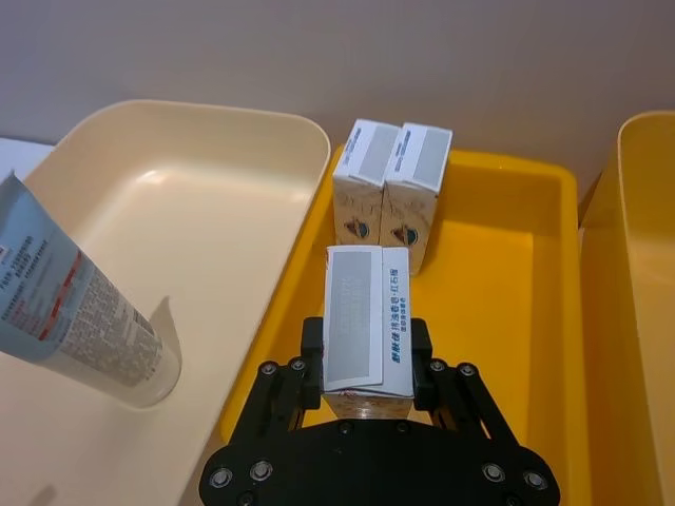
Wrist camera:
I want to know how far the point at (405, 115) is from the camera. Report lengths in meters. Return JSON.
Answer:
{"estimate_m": 0.323}
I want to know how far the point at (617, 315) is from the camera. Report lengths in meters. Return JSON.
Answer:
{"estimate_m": 0.204}
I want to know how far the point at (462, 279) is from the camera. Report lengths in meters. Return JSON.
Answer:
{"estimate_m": 0.332}
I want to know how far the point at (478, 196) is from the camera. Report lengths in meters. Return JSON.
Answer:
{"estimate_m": 0.334}
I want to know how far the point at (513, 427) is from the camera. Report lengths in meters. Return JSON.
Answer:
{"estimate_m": 0.268}
